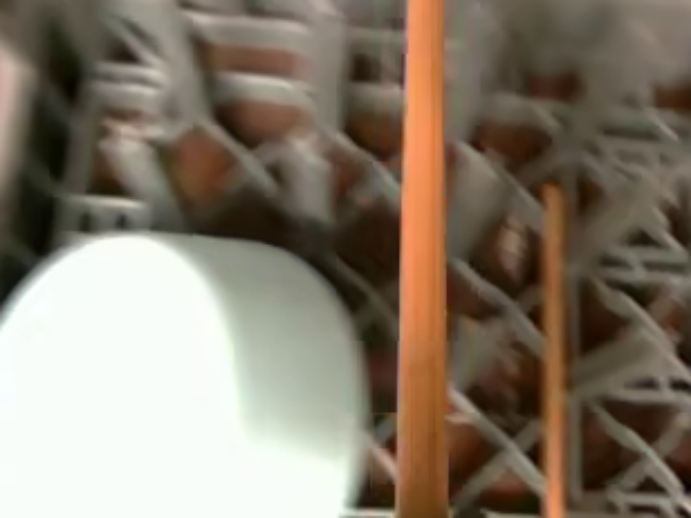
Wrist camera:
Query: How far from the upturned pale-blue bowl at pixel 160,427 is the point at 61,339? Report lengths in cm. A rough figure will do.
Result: About 5 cm
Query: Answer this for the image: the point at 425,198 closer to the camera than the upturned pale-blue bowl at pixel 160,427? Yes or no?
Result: Yes
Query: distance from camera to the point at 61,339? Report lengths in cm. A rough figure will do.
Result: About 20 cm
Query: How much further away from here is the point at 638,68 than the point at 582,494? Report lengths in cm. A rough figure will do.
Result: About 5 cm
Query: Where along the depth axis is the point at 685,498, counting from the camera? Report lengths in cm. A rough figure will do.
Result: About 26 cm
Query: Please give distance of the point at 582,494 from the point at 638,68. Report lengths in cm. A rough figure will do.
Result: About 18 cm
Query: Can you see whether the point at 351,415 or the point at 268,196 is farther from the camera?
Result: The point at 268,196
